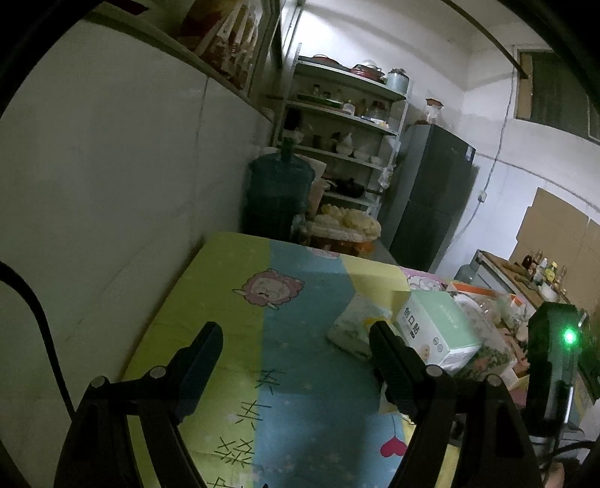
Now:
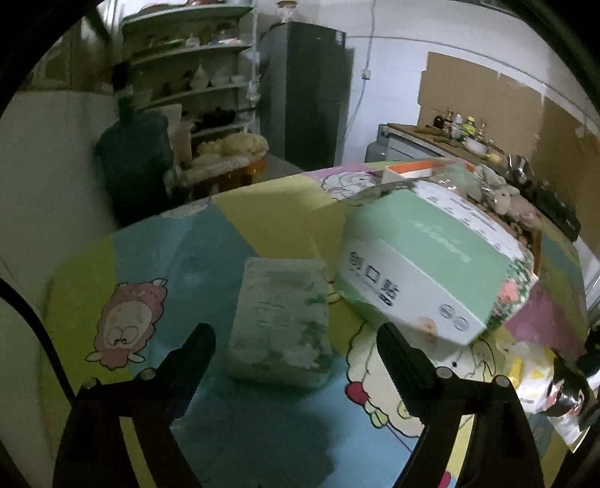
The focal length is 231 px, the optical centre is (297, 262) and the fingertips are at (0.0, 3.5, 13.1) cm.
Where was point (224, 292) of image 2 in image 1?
[335, 303]
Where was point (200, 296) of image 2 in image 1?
[322, 299]
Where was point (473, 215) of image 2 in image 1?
[482, 321]
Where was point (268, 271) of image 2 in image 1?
[366, 301]
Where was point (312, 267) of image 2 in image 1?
[385, 311]
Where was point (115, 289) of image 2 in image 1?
[267, 269]
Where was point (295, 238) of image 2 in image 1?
[381, 297]
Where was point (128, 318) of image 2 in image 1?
[273, 287]
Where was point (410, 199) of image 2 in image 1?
[446, 297]
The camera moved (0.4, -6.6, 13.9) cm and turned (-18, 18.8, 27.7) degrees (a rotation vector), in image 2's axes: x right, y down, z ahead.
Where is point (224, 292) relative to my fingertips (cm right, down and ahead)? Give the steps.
In image 1: (335, 303)
Lens distortion: small
Without the rotation = (335, 303) rotated by (18, -18.8, -27.7) degrees = (258, 228)
Parallax in y = 228 - 292 = -64 px
Pixels from centre = 228 - 262 = -34 px
Depth = (focal length × move down - pixels from centre × move ahead) / parallax = (231 × (-6.6) - (-34) × 13.9) / (-64) = (-1524.6 - (-472.6)) / (-64) = -1052 / (-64) = 16.4 cm
Right of the camera ≈ -5.4 cm
Down from the camera ≈ 2.2 cm
Offset = (right, down, depth) - fingertips = (-5.4, 2.2, 16.4) - (0.0, 3.5, 13.1) = (-5.4, -1.3, 3.3) cm
If I closed now, would that point be between the fingertips? no
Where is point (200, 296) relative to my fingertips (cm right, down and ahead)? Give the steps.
In image 1: (322, 299)
Lens distortion: small
Without the rotation = (322, 299) rotated by (18, -18.8, -27.7) degrees = (245, 230)
Parallax in y = 230 - 296 = -66 px
Pixels from centre = 230 - 262 = -32 px
Depth = (focal length × move down - pixels from centre × move ahead) / parallax = (231 × (-6.6) - (-32) × 13.9) / (-66) = (-1524.6 - (-444.8)) / (-66) = -1079.8 / (-66) = 16.4 cm
Right of the camera ≈ -7.4 cm
Down from the camera ≈ 2.6 cm
Offset = (right, down, depth) - fingertips = (-7.4, 2.6, 16.4) - (0.0, 3.5, 13.1) = (-7.4, -0.9, 3.3) cm
If I closed now, would that point be between the fingertips? no
